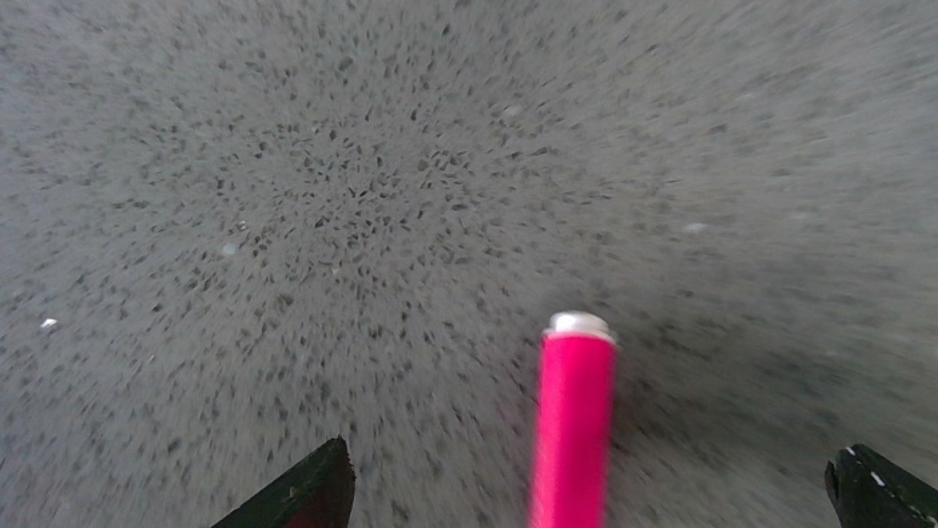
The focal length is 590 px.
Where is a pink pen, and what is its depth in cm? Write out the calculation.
Location: (565, 468)
Opposite edges: (532, 475), (605, 480)
Size in the image = sqrt((605 - 532)^2 + (480 - 475)^2) = 73 px
True size: about 1.6 cm
Distance from the camera = focal length * true size / size in the image = 590 * 1.6 / 73 = 12.9 cm
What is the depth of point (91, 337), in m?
0.170
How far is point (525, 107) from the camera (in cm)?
16.1
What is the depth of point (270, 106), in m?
0.178
